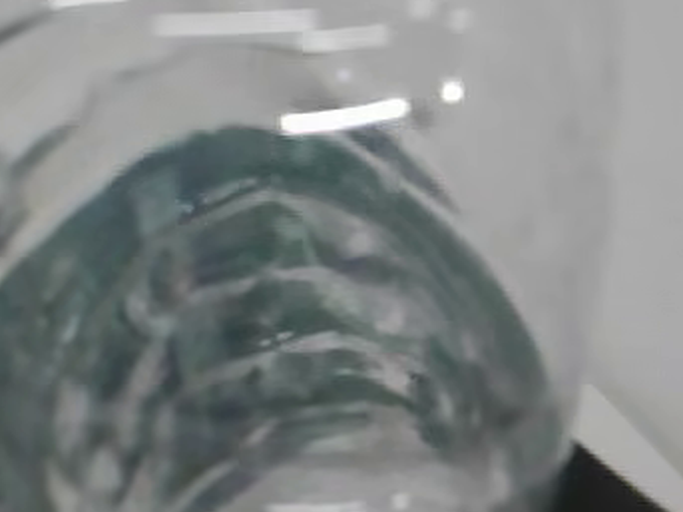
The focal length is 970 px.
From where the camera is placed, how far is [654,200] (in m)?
0.440

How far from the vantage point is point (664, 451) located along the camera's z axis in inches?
19.38

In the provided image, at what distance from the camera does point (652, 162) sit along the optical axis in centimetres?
43.3

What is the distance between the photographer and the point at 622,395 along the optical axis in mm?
489

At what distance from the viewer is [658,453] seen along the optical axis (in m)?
0.494

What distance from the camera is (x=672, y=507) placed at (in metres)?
0.469
